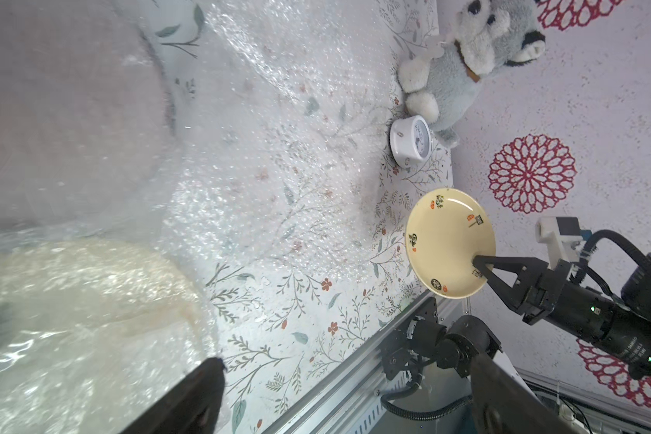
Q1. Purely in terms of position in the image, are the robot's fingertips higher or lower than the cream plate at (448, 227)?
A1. lower

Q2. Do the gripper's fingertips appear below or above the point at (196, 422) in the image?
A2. above

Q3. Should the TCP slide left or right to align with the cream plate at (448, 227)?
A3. right

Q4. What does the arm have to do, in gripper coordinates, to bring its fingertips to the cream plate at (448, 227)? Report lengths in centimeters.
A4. right by 14.9 cm; down by 10.3 cm; forward by 30.1 cm

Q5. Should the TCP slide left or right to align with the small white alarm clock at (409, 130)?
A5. right

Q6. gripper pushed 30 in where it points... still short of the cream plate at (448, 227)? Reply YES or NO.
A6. NO

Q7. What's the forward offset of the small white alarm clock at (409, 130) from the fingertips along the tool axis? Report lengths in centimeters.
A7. 41.1 cm

